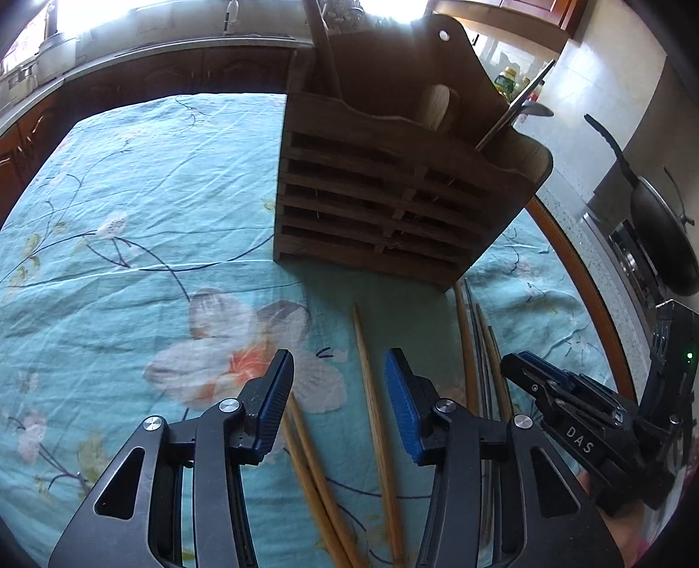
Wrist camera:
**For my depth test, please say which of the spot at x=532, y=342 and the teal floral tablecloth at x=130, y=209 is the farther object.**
The spot at x=532, y=342

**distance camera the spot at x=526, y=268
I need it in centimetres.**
26.6 centimetres

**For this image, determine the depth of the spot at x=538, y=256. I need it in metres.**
0.293 metres

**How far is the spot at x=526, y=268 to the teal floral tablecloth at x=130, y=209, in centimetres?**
41.8 centimetres

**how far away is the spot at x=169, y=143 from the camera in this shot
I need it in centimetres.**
24.1 centimetres

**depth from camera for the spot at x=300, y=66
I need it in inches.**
3.4 inches

